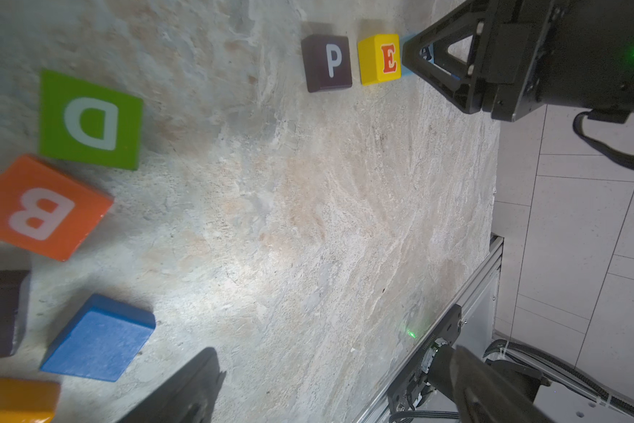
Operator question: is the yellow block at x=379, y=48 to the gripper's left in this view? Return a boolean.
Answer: False
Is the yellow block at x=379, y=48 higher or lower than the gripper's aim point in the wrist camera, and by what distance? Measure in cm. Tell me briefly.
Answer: 11.1 centimetres up relative to the gripper axis.
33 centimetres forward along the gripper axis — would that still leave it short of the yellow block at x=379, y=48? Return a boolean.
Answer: False
